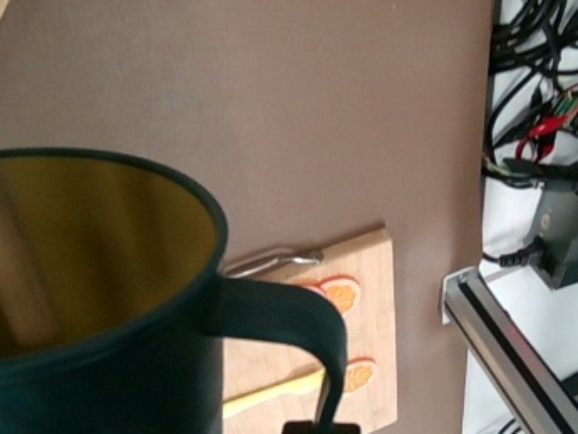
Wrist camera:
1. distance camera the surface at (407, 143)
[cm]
50.6 cm
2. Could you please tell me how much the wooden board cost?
I'm afraid the photo doesn't show what the wooden board cost.
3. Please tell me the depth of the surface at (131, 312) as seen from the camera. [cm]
19.1 cm
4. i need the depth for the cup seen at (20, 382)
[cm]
10.5 cm
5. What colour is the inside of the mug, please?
The inside of the mug is a dark, brownish yellow.
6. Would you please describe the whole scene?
A large dark mug with a handle fills the lower left, close to the camera, above a brown surface. Beyond it is a light wooden board with orange slices, a yellow utensil and a shiny metal object on or beside it. On the right are a metal rail, tangled cables and a dark box with a cord plugged into it.
